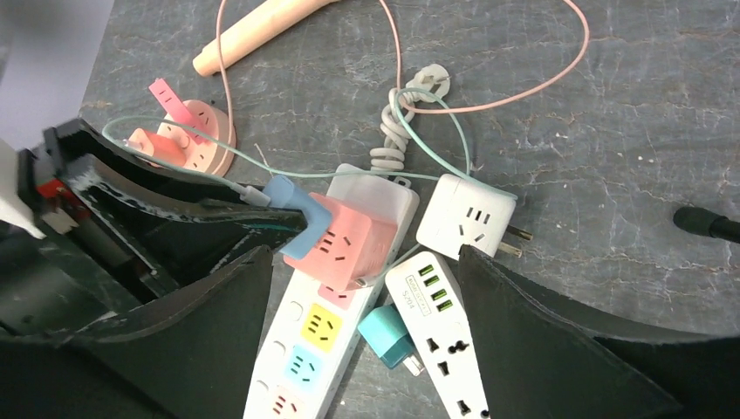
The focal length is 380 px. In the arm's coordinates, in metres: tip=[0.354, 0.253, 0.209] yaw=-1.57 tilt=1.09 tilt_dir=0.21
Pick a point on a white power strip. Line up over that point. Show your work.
White power strip: at (422, 285)
Spot straight below the gripper: (446, 263)
Error right in the picture ≈ -0.019 m
Error up in the picture ≈ -0.018 m
Picture right, in the arm's axes = (cos(yaw), sin(yaw)) = (cos(-1.57), sin(-1.57)) = (0.001, -1.000)
Picture up, in the arm's axes = (-sin(yaw), cos(yaw)) = (1.000, 0.001)
Move = error right × picture right + error up × picture up = -0.019 × (0.001, -1.000) + (-0.018) × (1.000, 0.001) = (-0.018, 0.019) m
Goal = tip + move = (0.354, 0.253) + (-0.018, 0.019) = (0.336, 0.272) m
Distance to move = √((-0.018)² + 0.019²) = 0.026 m
Lined up before the move (within 0.02 m)? 0.026 ≥ 0.02, so no
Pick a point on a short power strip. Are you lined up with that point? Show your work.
Short power strip: at (309, 345)
Spot straight below the gripper: (446, 263)
Error right in the picture ≈ -0.126 m
Error up in the picture ≈ -0.072 m
Picture right, in the arm's axes = (cos(yaw), sin(yaw)) = (cos(-1.57), sin(-1.57)) = (0.001, -1.000)
Picture up, in the arm's axes = (-sin(yaw), cos(yaw)) = (1.000, 0.001)
Move = error right × picture right + error up × picture up = -0.126 × (0.001, -1.000) + (-0.072) × (1.000, 0.001) = (-0.072, 0.126) m
Goal = tip + move = (0.354, 0.253) + (-0.072, 0.126) = (0.282, 0.379) m
Distance to move = √((-0.072)² + 0.126²) = 0.145 m
Lined up (within 0.02 m)? 0.145 ≥ 0.02, so no
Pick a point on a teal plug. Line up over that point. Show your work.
Teal plug: at (381, 327)
Spot straight below the gripper: (446, 263)
Error right in the picture ≈ -0.052 m
Error up in the picture ≈ -0.052 m
Picture right, in the arm's axes = (cos(yaw), sin(yaw)) = (cos(-1.57), sin(-1.57)) = (0.001, -1.000)
Picture up, in the arm's axes = (-sin(yaw), cos(yaw)) = (1.000, 0.001)
Move = error right × picture right + error up × picture up = -0.052 × (0.001, -1.000) + (-0.052) × (1.000, 0.001) = (-0.052, 0.052) m
Goal = tip + move = (0.354, 0.253) + (-0.052, 0.052) = (0.302, 0.305) m
Distance to move = √((-0.052)² + 0.052²) = 0.074 m
Lined up before the move (within 0.02 m)? 0.074 ≥ 0.02, so no
